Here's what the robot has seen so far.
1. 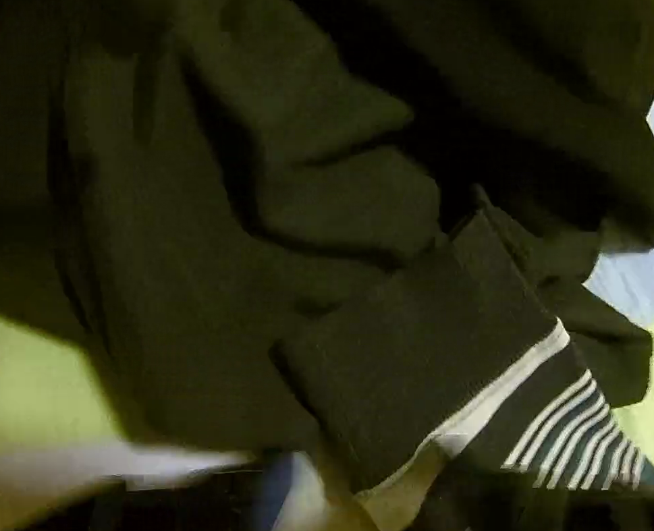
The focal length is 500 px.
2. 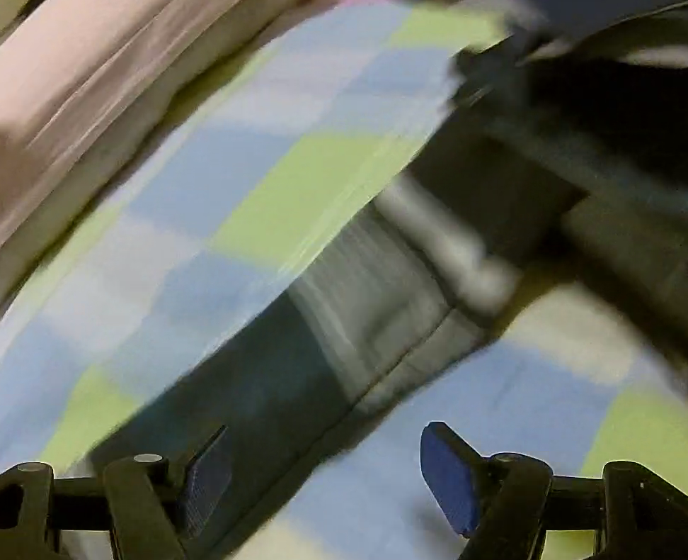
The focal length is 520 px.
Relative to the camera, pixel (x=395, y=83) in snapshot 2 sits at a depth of 45.5 cm.
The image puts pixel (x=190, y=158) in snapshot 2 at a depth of 51.5 cm.
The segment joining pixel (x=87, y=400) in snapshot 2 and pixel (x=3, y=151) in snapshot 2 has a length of 33.6 cm.
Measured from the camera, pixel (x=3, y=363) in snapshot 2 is 41.9 cm away.
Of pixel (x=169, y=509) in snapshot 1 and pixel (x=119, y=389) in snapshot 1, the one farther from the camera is pixel (x=119, y=389) in snapshot 1.
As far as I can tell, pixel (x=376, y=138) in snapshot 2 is 40.7 cm from the camera.
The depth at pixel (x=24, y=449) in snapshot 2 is 33.3 cm.
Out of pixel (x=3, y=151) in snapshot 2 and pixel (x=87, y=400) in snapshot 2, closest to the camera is pixel (x=87, y=400) in snapshot 2.
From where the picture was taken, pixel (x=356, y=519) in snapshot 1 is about 13.5 cm away.
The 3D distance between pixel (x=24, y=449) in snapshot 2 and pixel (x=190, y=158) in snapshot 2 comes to 32.3 cm.
